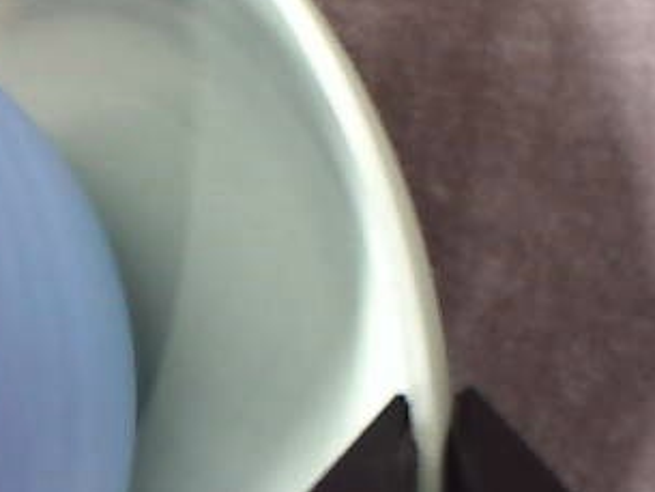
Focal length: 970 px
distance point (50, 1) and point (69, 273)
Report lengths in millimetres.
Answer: approx. 58 mm
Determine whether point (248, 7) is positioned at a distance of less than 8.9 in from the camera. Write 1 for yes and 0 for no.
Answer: 1
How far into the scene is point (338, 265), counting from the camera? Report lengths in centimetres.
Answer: approx. 14.0 cm
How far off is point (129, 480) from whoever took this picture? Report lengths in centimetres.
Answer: approx. 15.8 cm
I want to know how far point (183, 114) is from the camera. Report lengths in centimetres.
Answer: approx. 15.4 cm
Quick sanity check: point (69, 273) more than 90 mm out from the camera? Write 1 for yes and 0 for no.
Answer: 1
